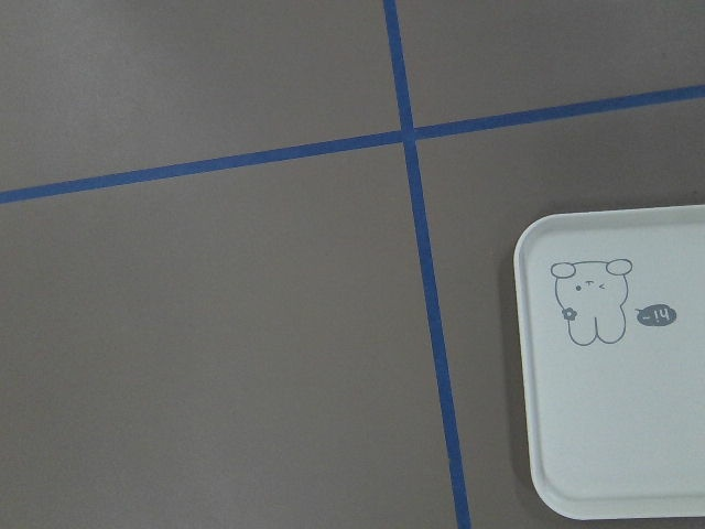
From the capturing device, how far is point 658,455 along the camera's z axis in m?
0.38

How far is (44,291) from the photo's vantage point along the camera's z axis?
1.398ft

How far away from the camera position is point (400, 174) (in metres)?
0.41

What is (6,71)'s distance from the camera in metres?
0.44

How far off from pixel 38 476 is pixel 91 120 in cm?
29.8

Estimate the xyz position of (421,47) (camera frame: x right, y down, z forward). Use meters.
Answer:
(0.055, -0.178, 0.415)

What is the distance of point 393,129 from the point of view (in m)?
0.41

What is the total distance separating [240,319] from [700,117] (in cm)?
39.1

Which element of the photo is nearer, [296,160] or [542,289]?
[542,289]

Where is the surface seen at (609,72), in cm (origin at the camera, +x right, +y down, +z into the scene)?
(20.1, -15.3, 40.1)

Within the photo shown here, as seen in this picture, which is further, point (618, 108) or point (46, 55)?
point (46, 55)

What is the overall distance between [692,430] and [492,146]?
25.9 centimetres

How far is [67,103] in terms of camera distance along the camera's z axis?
0.44 m

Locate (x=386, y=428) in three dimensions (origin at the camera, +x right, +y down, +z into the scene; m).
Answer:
(0.025, 0.124, 0.396)

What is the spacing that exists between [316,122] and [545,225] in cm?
19.8

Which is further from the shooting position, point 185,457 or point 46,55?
point 46,55

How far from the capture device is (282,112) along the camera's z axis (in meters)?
0.42

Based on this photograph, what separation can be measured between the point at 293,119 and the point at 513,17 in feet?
0.64

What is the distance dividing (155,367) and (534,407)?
298mm

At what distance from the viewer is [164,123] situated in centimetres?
42.8

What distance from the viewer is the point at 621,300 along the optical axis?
1.267 ft
